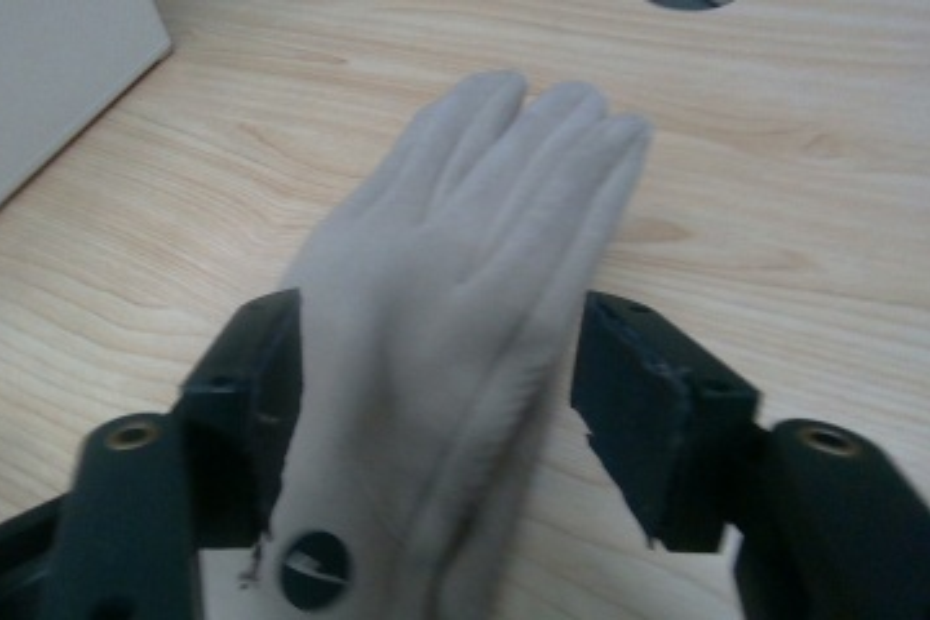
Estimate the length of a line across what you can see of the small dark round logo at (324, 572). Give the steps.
Real size ≈ 1.2 cm
Edge pixels: (282, 572), (350, 572)
Size in the image = 350 − 282 = 68 px
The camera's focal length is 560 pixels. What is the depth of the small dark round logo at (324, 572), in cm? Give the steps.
Distance = focal length × real size / size in the image = 560 × 1.2 / 68 = 9.9 cm
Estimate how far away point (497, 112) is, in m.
0.186
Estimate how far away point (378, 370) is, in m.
0.133
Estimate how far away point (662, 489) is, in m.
0.074
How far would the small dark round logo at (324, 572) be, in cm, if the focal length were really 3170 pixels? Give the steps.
Distance = focal length × real size / size in the image = 3170 × 1.2 / 68 = 55.9 cm
